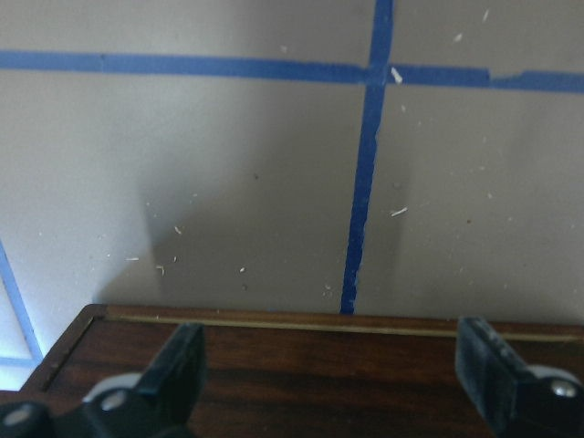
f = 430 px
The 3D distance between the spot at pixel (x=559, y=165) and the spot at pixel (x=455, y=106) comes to 0.068 metres.
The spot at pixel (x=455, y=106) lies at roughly 0.220 metres from the camera.
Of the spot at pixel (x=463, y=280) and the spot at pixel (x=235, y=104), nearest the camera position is the spot at pixel (x=235, y=104).
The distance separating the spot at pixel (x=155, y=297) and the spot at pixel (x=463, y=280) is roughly 0.207 metres.
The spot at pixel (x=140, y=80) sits 0.225 metres from the camera.
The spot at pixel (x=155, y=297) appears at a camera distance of 0.298 metres.
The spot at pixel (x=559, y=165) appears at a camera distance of 0.231 metres.
